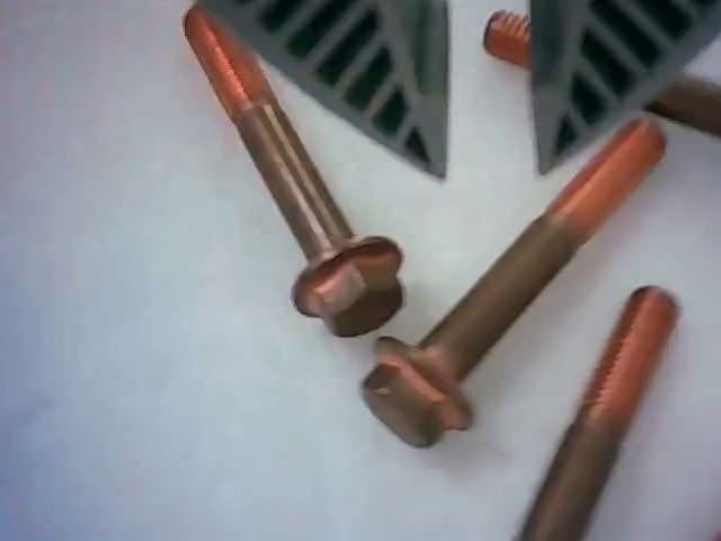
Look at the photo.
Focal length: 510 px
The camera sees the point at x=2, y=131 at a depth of 0.19 metres.
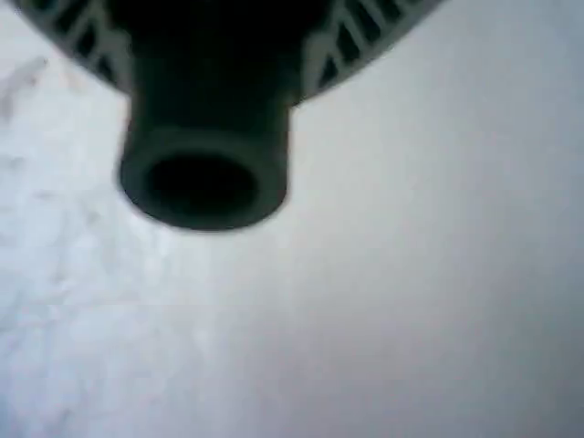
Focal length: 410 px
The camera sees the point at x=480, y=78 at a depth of 0.18 metres.
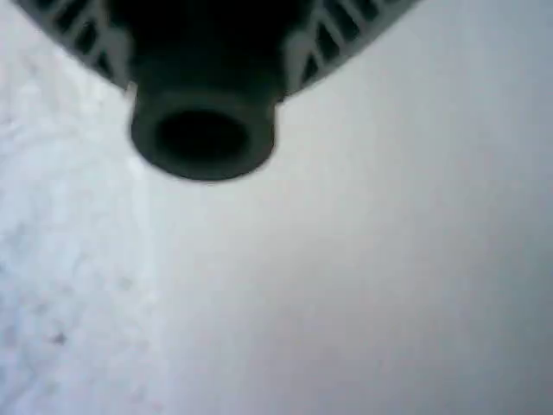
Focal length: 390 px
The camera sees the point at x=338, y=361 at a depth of 0.22 metres.
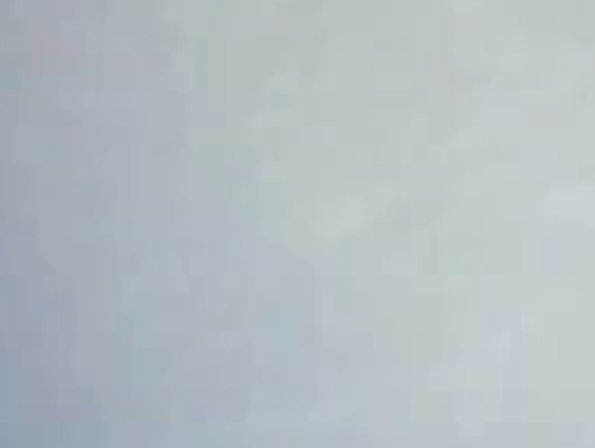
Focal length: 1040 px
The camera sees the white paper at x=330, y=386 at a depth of 0.19 metres.
